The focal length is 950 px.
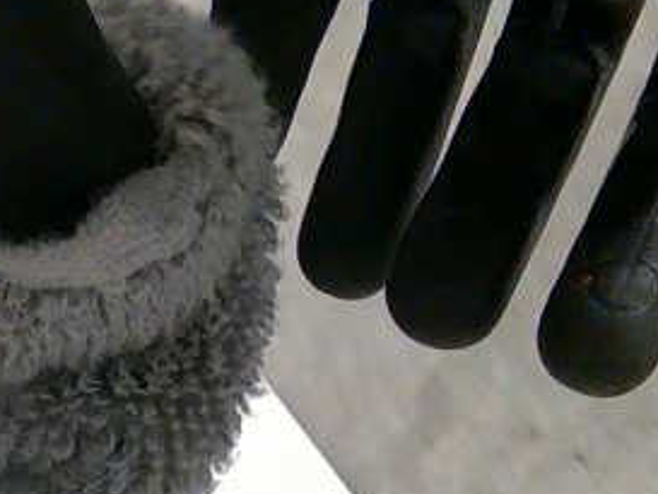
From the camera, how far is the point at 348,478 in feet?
2.589

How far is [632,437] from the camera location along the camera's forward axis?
685 millimetres

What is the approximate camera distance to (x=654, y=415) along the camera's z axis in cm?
68.0

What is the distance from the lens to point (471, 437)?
2.438ft

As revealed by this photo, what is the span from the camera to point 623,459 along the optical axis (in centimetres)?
68.6

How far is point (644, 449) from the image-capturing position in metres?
0.680

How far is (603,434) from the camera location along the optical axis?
0.695 metres

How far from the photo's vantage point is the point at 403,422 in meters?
0.772
